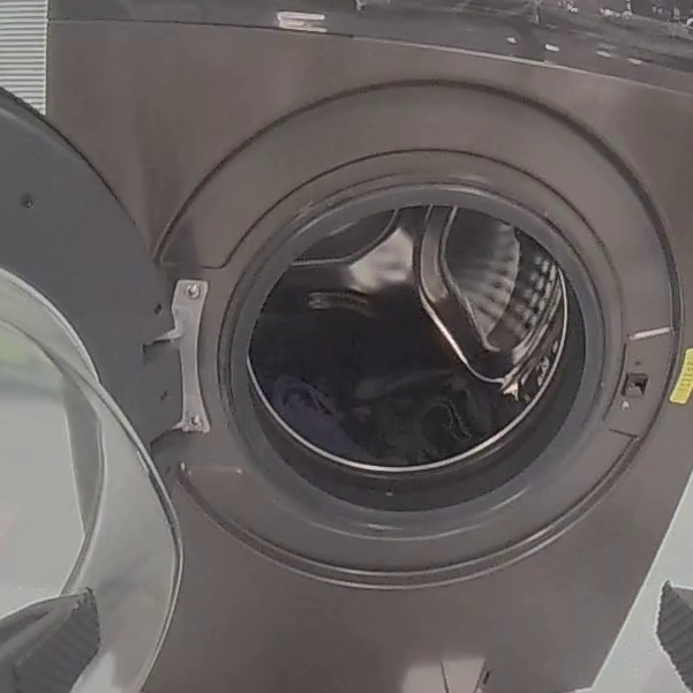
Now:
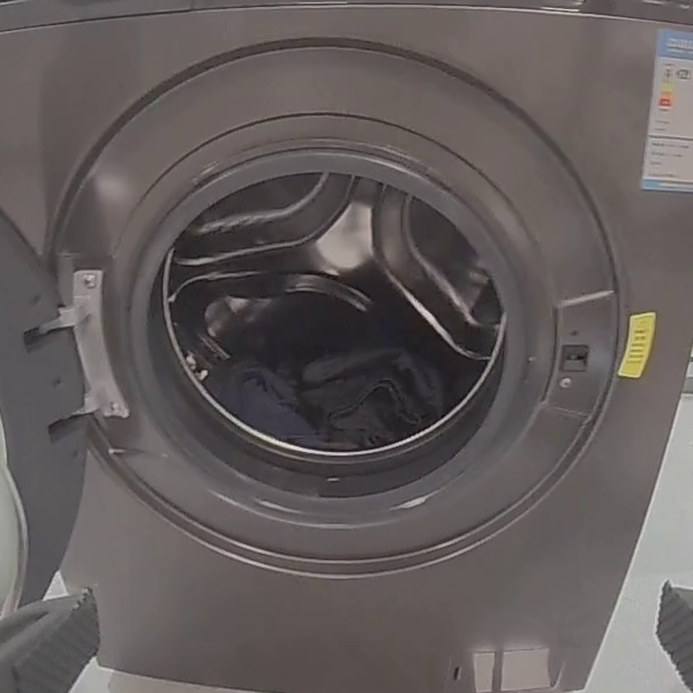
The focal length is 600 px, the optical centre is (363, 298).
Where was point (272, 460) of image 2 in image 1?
[330, 475]
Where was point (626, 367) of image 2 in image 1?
[676, 394]
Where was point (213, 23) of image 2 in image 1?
[372, 52]
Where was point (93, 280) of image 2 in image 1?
[197, 291]
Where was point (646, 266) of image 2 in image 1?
out of view
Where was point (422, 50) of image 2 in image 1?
[556, 106]
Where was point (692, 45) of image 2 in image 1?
out of view
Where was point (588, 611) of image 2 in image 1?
[607, 613]
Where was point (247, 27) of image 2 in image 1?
[404, 61]
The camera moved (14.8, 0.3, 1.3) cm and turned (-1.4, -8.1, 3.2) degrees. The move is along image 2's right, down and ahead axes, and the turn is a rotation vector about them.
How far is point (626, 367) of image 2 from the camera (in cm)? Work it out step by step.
Same point in image 1: (676, 394)
Lens distortion: too large to triangulate
Depth by eye ≈ 44.3 cm
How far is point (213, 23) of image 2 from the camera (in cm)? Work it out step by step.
Same point in image 1: (372, 52)
Lens distortion: too large to triangulate
Depth by eye ≈ 36.3 cm
